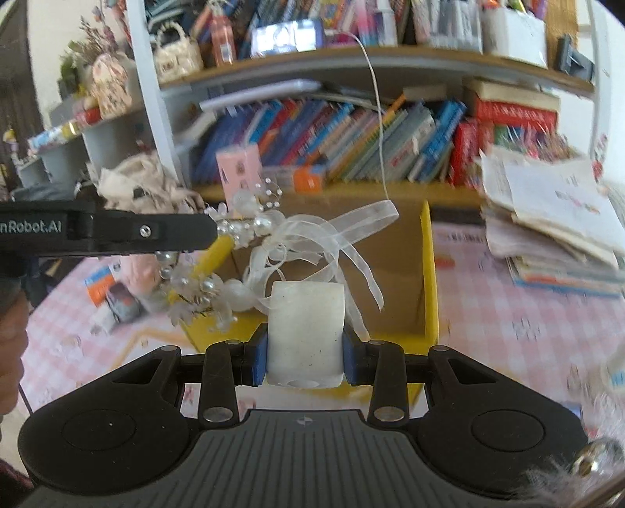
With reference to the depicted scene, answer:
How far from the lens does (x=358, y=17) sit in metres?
0.386

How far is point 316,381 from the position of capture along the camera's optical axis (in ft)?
0.379

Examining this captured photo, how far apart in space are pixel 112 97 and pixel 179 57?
0.233 meters

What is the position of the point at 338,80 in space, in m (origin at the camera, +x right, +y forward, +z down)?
(0.086, 0.594, -0.425)

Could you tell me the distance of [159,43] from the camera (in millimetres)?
464

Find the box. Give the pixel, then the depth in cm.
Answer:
[395,273], 39.7 cm

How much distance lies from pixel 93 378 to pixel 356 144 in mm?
632

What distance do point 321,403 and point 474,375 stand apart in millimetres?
240

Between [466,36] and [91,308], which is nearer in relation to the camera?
[466,36]

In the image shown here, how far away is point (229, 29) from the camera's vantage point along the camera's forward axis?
17.11 inches

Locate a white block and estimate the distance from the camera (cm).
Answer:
(307, 332), 12.1 cm

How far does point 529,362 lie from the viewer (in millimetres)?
259

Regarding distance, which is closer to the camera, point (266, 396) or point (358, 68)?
point (266, 396)

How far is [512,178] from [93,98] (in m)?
1.052

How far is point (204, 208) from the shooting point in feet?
2.113

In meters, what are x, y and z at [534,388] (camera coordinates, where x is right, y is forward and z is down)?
(0.267, 0.231, 0.147)

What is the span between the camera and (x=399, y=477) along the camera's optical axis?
0.037 meters

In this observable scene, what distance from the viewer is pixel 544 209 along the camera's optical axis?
0.304 m

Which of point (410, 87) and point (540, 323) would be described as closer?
point (540, 323)
